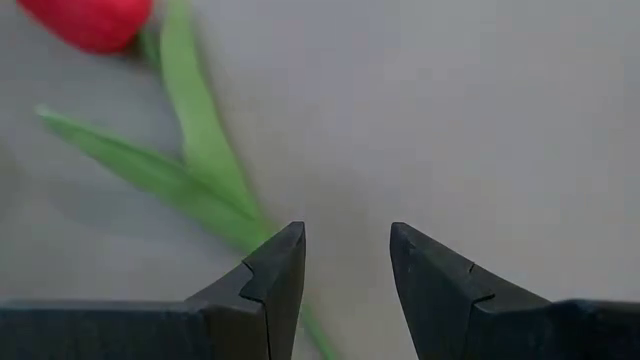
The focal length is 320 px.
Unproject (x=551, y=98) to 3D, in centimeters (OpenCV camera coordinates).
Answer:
(12.7, -4.7, 17.8)

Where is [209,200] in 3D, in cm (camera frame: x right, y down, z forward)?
(-4.8, 0.7, 13.7)

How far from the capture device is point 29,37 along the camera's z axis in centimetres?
12.7

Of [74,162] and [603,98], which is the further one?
[603,98]

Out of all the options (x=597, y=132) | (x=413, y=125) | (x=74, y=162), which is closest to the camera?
(x=74, y=162)

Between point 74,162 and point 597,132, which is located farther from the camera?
point 597,132

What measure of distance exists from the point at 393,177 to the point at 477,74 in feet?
0.235

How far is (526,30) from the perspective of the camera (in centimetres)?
17.4

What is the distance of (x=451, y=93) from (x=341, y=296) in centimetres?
11.6

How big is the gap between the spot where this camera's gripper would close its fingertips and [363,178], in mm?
53

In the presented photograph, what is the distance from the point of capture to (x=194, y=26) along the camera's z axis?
0.141 meters

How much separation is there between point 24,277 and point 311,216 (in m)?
0.119

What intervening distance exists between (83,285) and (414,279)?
13.3cm

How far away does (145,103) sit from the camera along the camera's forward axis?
0.136 metres

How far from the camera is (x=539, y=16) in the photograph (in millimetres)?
176

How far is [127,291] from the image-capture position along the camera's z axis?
5.36 inches

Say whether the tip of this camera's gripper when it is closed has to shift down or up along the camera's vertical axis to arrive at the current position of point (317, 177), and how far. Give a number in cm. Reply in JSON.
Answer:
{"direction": "up", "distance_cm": 2.2}

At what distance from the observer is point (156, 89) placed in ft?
0.450

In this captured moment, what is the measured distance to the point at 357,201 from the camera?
0.514 feet

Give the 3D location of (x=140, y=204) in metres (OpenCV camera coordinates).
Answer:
(-0.077, 0.009, 0.137)

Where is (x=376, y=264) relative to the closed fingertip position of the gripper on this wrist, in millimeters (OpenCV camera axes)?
(17, 21, 49)

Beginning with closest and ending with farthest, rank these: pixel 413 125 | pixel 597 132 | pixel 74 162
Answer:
pixel 74 162 → pixel 413 125 → pixel 597 132

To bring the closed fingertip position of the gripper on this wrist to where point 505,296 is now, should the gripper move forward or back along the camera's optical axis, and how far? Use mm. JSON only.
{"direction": "back", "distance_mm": 49}

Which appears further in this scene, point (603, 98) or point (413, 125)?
point (603, 98)

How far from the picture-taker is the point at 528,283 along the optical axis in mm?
176

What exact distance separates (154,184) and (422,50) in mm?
140

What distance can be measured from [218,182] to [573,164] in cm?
19.1
